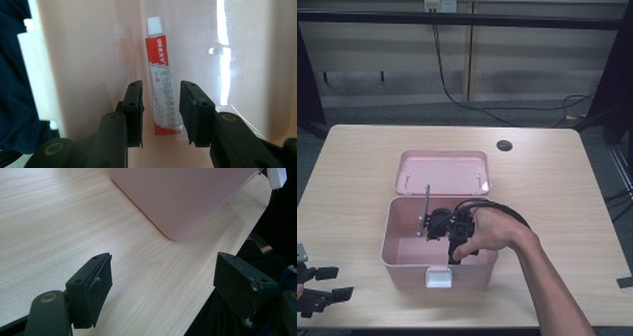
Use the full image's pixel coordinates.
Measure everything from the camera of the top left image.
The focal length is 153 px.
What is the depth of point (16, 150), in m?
0.285
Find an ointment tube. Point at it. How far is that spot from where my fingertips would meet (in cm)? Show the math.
Where the fingertips would meet: pixel (160, 92), depth ≈ 11.2 cm
Ointment tube: pixel (161, 75), depth ≈ 15.4 cm
Ahead = object depth − fingertip depth = 15.4 − 11.2 = 4.2 cm
Right of the fingertips ≈ 0.5 cm
Down from the fingertips ≈ -1.5 cm
Straight-line distance = √(ahead² + right² + down²) = √(4.2² + 0.5² + (-1.5)²) = 4.5 cm
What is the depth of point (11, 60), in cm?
24.0
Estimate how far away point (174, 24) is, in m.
0.160
